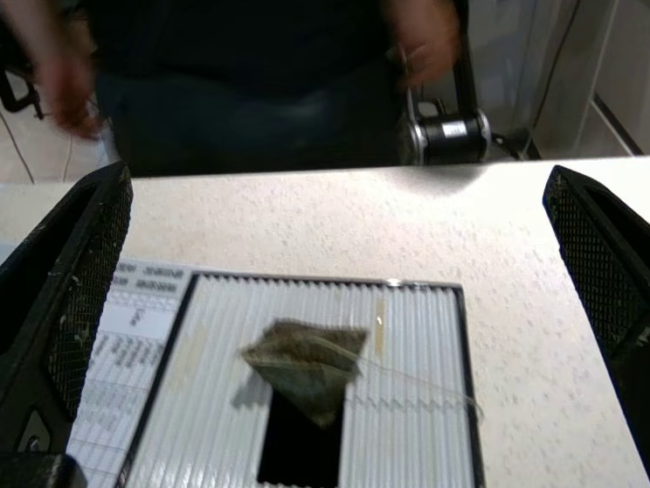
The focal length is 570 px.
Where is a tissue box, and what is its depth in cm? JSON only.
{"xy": [413, 432], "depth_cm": 21.8}
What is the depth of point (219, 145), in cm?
67.8
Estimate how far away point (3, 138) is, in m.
2.215
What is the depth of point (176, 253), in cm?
52.7
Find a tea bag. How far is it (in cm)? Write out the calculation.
Position in the image: (310, 366)
Opposite edges: (274, 322), (346, 385)
Span in the image = √((346 − 274)² + (385 − 322)²) = 96 px
True span ≈ 3.9 cm
Distance from the camera = focal length × true span / span in the image = 570 × 3.9 / 96 = 23.2 cm
